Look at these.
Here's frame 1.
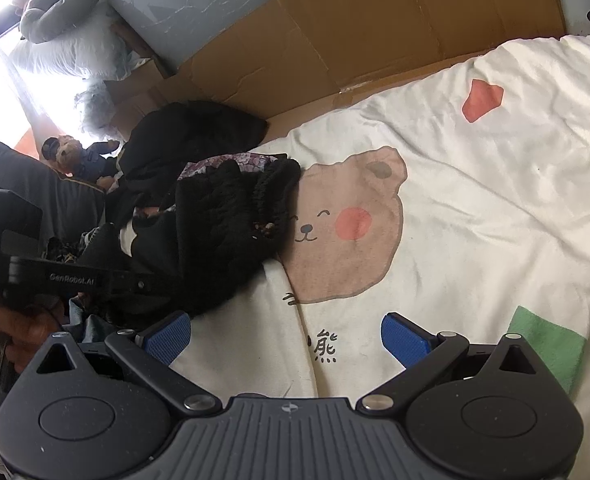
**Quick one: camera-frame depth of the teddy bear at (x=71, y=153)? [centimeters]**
~63.2 centimetres.

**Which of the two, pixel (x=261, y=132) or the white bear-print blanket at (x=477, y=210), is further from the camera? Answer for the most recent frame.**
Pixel (x=261, y=132).

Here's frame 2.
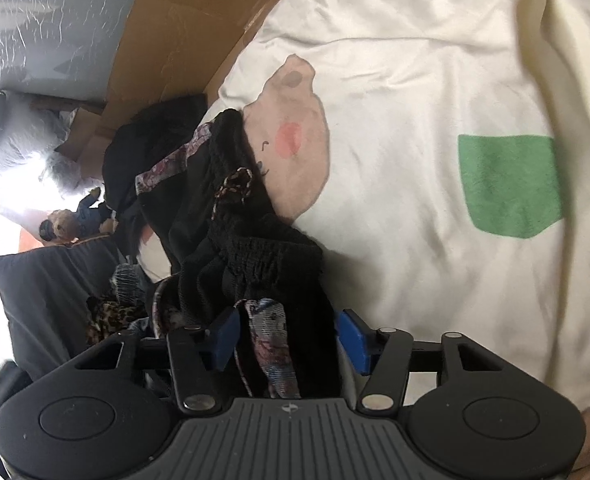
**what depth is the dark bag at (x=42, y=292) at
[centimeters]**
~56.7 centimetres.

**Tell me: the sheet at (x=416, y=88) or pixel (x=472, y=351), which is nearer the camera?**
Pixel (x=472, y=351).

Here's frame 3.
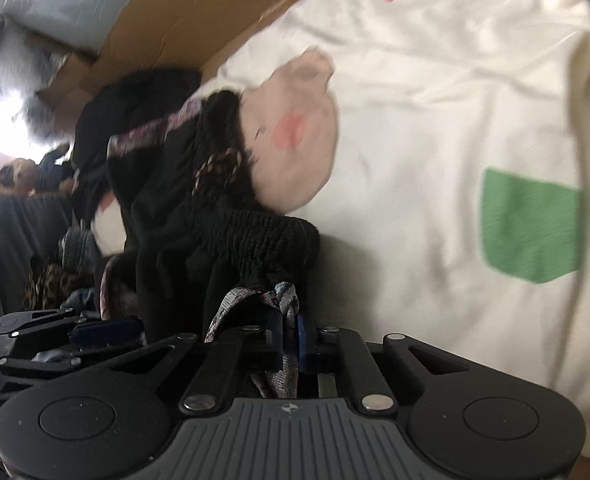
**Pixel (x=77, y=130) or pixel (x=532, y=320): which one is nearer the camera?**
Pixel (x=532, y=320).

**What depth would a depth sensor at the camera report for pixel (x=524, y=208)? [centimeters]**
~11.5 centimetres.

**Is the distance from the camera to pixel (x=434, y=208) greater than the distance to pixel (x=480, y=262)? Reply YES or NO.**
YES.

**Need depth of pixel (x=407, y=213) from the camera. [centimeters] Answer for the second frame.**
~16.8 centimetres.

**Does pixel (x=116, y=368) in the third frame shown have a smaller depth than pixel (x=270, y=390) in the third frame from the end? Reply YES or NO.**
YES.

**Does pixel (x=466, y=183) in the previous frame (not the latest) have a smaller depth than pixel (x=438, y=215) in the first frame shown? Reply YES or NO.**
YES.

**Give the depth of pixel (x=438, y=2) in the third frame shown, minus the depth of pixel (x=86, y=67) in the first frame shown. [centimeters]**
-36.0 centimetres.

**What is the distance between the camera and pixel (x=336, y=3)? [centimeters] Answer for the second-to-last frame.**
~22.7 centimetres.

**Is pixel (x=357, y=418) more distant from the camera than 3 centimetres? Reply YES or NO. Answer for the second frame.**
YES.

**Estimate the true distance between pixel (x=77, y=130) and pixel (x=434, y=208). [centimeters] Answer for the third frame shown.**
~78.3 centimetres.

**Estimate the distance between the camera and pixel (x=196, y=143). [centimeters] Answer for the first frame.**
~59.3 centimetres.

